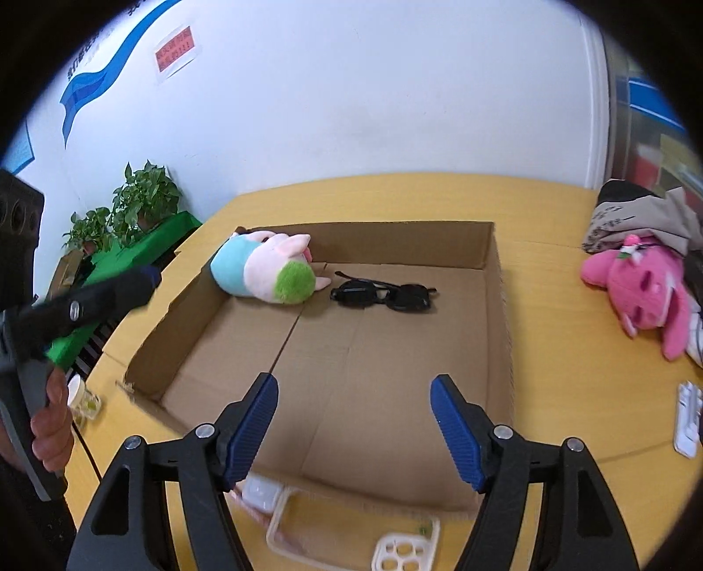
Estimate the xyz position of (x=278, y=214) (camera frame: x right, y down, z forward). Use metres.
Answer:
(-0.209, -0.249, 0.711)

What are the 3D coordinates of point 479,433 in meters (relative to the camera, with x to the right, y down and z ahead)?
(0.041, 0.043, 0.075)

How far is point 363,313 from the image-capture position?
1.211 ft

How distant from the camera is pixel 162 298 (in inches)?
20.91

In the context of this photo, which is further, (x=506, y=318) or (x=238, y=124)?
(x=238, y=124)

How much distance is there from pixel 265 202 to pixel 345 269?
0.54m

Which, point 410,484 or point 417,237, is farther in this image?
point 417,237

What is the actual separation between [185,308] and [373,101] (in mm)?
728

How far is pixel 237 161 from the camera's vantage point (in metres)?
0.87

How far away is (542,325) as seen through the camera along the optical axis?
0.30 metres

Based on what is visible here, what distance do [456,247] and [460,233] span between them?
0.084 feet

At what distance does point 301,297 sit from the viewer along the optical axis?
0.36m

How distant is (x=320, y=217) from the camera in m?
0.63

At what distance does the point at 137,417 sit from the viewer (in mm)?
306

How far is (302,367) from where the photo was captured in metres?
0.33

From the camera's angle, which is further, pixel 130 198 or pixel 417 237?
pixel 130 198

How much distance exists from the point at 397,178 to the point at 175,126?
3.133 ft

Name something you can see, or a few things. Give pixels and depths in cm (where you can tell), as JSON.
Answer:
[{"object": "pink plush", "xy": [637, 294]}, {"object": "cardboard box", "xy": [499, 308], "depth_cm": 25.5}]
